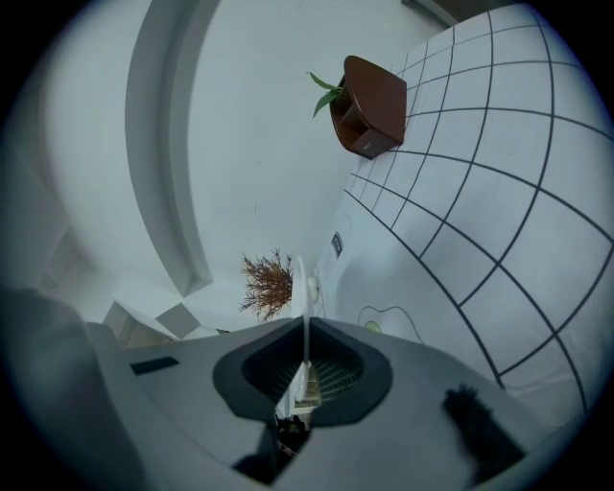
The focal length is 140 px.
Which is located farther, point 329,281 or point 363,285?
point 329,281

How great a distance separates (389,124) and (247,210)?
52.7 cm

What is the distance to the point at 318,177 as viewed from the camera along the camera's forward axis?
476mm

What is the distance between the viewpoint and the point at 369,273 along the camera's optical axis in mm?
227

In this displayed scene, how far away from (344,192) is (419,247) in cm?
29.8

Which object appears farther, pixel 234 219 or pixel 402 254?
pixel 234 219

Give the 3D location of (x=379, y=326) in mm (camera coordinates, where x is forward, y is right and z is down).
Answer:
(176, 100, 115)

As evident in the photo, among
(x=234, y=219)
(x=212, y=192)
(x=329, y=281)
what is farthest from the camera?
(x=234, y=219)

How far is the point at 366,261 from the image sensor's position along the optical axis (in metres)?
0.242

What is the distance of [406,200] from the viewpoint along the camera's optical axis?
0.170m

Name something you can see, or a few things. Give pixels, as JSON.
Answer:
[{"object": "plate", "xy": [299, 280]}]

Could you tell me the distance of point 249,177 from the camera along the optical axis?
466 mm

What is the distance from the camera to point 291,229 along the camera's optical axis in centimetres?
60.4

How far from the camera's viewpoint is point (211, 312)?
71.6 centimetres

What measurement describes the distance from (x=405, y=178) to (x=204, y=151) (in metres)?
0.591

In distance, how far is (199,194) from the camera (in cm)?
48.3

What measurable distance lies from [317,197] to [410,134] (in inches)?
14.90

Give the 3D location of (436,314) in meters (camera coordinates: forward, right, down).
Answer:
(0.104, 0.122, 0.067)
